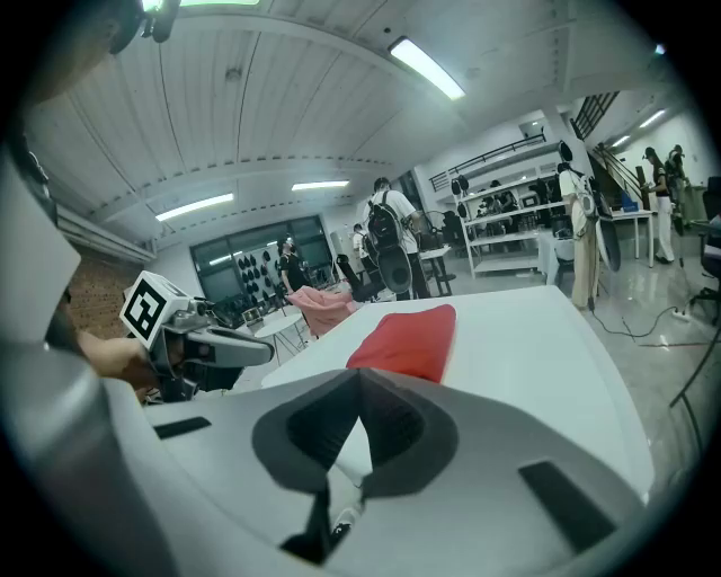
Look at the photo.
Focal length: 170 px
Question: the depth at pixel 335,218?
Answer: 4.90 m

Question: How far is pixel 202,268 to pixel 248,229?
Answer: 1.51 m

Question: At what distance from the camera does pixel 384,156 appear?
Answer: 3.06 m

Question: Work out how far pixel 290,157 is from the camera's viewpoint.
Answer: 2.21 m

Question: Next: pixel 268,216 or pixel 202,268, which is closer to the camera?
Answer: Pixel 202,268

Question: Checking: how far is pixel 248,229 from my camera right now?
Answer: 3.82 m

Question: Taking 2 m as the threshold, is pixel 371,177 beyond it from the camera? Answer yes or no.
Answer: Yes

